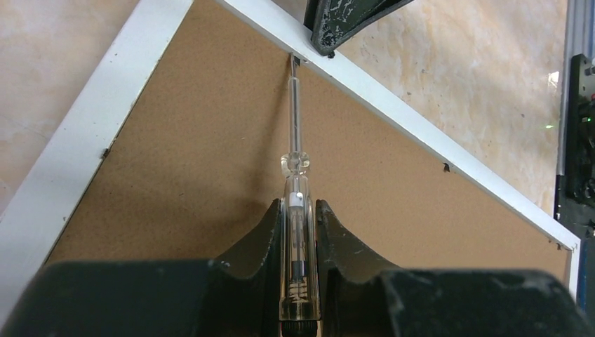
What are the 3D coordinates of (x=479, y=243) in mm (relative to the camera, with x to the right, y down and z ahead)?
(148, 62, 251)

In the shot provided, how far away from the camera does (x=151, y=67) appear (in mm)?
146

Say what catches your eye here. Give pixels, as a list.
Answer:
- clear-handled screwdriver [295, 210]

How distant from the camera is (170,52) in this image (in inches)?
5.93

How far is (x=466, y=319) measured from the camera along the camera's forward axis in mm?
31

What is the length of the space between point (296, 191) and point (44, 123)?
4.50 inches

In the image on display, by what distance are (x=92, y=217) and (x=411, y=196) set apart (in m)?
0.189

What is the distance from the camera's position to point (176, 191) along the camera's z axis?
0.487 ft

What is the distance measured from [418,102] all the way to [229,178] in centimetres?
17.6

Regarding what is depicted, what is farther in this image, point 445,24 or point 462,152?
point 445,24

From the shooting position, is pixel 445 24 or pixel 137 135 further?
pixel 445 24

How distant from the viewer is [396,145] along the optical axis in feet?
0.717

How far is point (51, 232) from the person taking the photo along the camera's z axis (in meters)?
0.114

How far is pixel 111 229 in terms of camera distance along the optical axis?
0.133 meters

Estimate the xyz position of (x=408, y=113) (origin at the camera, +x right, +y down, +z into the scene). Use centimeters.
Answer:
(7.7, -4.0, 22.2)

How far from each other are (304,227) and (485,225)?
0.204 metres

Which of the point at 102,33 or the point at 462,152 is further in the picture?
the point at 462,152

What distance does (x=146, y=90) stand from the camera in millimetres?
145
